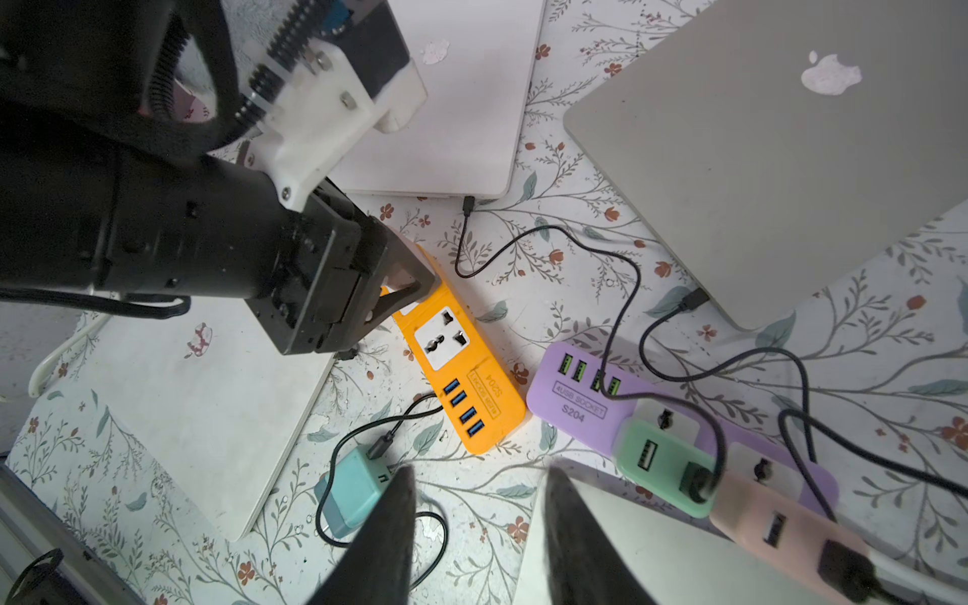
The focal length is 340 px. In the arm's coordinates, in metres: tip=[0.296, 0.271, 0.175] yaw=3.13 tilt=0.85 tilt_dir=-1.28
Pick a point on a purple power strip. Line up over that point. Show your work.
Purple power strip: pixel (566, 402)
Going straight down, the gripper lands at: (552, 452)
Offset right in the picture ≈ 0.014 m
Offset up in the picture ≈ 0.029 m
Picture right, in the arm's axes = (cos(yaw), sin(yaw)) = (cos(3.13), sin(3.13)) = (-1.000, 0.012)
Picture up, in the arm's axes = (-sin(yaw), cos(yaw)) = (-0.012, -1.000)
Move = offset right × picture right + offset up × picture up = 0.014 × (-1.000, 0.012) + 0.029 × (-0.012, -1.000) = (-0.014, -0.029) m
Target = tip + move = (0.296, 0.271) + (-0.014, -0.029) = (0.282, 0.242) m
Length of the move = √((-0.014)² + (-0.029)²) = 0.032 m
Lined up already (within 0.02 m)? 0.032 ≥ 0.02, so no
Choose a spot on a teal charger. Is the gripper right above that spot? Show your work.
Teal charger: pixel (361, 482)
Going straight down, the gripper lands at: (552, 452)
Offset right in the picture ≈ -0.135 m
Offset up in the picture ≈ -0.022 m
Picture right, in the arm's axes = (cos(yaw), sin(yaw)) = (cos(3.13), sin(3.13)) = (-1.000, 0.012)
Picture up, in the arm's axes = (-sin(yaw), cos(yaw)) = (-0.012, -1.000)
Move = offset right × picture right + offset up × picture up = -0.135 × (-1.000, 0.012) + (-0.022) × (-0.012, -1.000) = (0.135, 0.020) m
Target = tip + move = (0.296, 0.271) + (0.135, 0.020) = (0.431, 0.291) m
Length of the move = √(0.135² + 0.020²) = 0.136 m
Lined up (within 0.02 m)? 0.136 ≥ 0.02, so no
